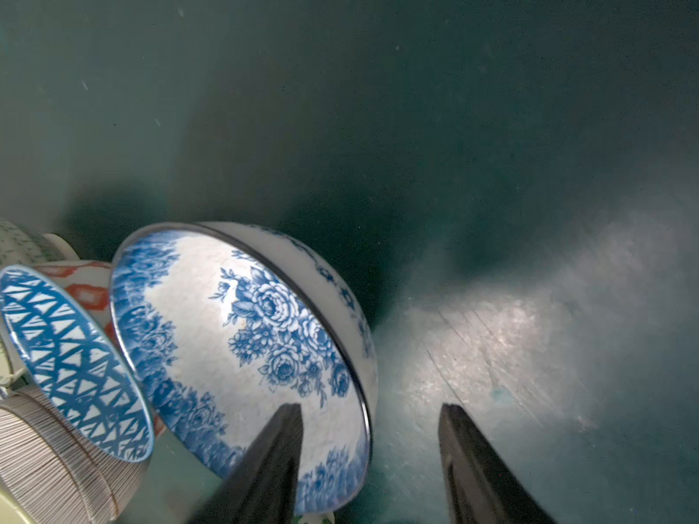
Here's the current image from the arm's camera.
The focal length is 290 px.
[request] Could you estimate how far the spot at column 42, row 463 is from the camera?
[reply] 25.2 cm.
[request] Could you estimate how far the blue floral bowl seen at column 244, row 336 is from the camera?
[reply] 15.7 cm.
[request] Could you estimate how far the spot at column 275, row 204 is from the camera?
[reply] 14.5 cm.
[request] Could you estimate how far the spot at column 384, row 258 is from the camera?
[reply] 13.1 cm.
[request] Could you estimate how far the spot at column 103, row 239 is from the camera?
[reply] 21.5 cm.
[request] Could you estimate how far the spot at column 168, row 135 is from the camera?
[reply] 15.8 cm.
